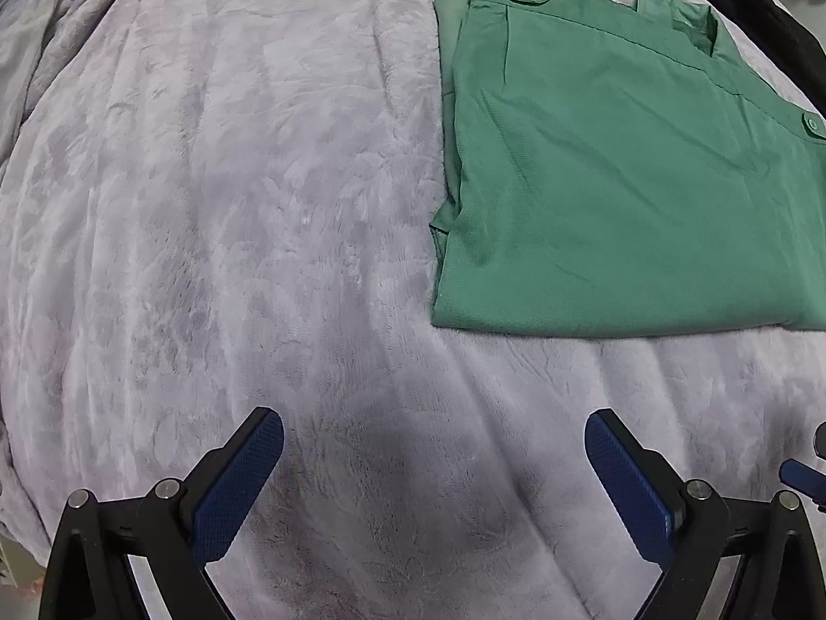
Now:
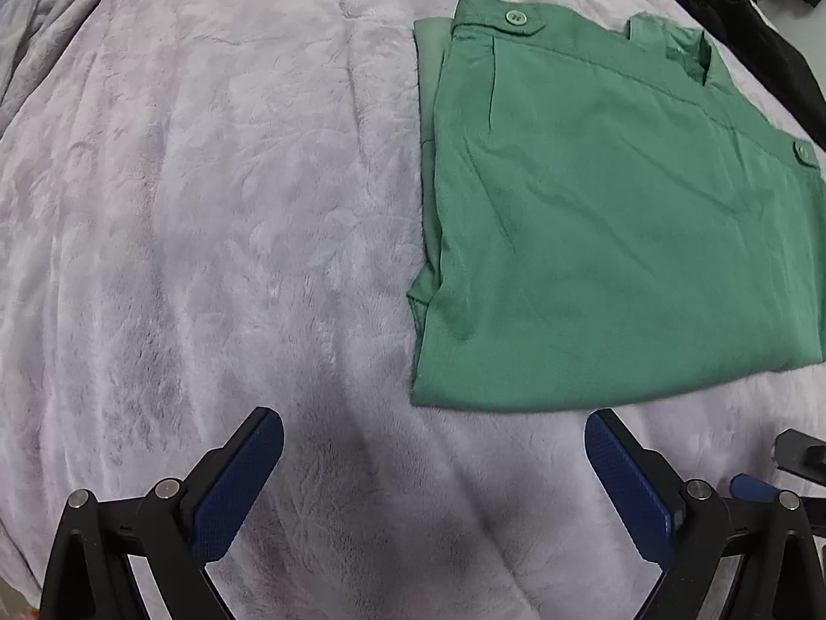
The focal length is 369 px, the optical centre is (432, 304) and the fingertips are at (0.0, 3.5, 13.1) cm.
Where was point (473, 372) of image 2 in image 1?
[490, 295]
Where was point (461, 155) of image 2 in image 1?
[477, 103]
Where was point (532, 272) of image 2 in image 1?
[544, 204]
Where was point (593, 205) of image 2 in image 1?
[600, 151]
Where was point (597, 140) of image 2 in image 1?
[604, 96]
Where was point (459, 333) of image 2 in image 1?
[477, 257]
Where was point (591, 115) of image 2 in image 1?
[598, 74]
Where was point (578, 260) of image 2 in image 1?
[587, 196]
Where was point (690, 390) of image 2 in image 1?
[700, 331]
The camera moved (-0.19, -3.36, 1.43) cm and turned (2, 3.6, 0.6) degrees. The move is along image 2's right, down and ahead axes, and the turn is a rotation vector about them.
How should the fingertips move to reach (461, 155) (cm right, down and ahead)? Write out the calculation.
Same point in image 1: (477, 103)
Lens distortion: too large to triangulate
Depth ≈ 20.0 cm
Right of the camera ≈ 1.6 cm
Down from the camera ≈ -8.6 cm
From the fingertips = (right, down, depth) - fingertips = (1.6, -8.6, 20.0) - (0.0, 3.5, 13.1) = (1.6, -12.1, 6.9) cm
Is that point where the fingertips would close? no
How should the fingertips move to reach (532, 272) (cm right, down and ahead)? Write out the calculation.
Same point in image 1: (544, 204)
Lens distortion: too large to triangulate
Depth ≈ 19.1 cm
Right of the camera = (x - centre x) · depth / focal length = (532 - 432) · 19.1 / 369 = 5.2 cm
Down from the camera = (y - centre y) · depth / focal length = (272 - 304) · 19.1 / 369 = -1.7 cm
From the fingertips = (right, down, depth) - fingertips = (5.2, -1.7, 19.1) - (0.0, 3.5, 13.1) = (5.2, -5.2, 6.0) cm
Is that point where the fingertips would close? no
